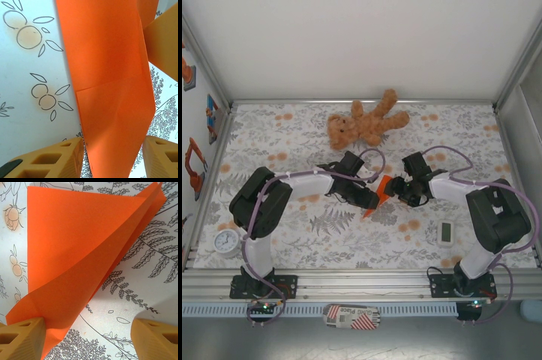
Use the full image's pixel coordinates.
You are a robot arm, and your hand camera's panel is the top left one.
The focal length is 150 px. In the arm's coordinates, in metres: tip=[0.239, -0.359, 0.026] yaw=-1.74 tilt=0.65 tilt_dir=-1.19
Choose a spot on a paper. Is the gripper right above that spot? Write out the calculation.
Paper: pixel (111, 92)
Where the gripper would land: (102, 135)
Error right in the picture ≈ 0.006 m
Error up in the picture ≈ 0.030 m
Picture right, in the arm's axes = (cos(yaw), sin(yaw)) = (cos(-1.74), sin(-1.74)) = (-0.168, -0.986)
Picture up, in the arm's axes = (-sin(yaw), cos(yaw)) = (0.986, -0.168)
Move = error right × picture right + error up × picture up = 0.006 × (-0.168, -0.986) + 0.030 × (0.986, -0.168) = (0.029, -0.011) m
Goal = tip + move = (0.239, -0.359) + (0.029, -0.011) = (0.268, -0.370) m
Distance to move = √(0.029² + (-0.011)²) = 0.031 m
Lined up (within 0.02 m)? 0.031 ≥ 0.02, so no
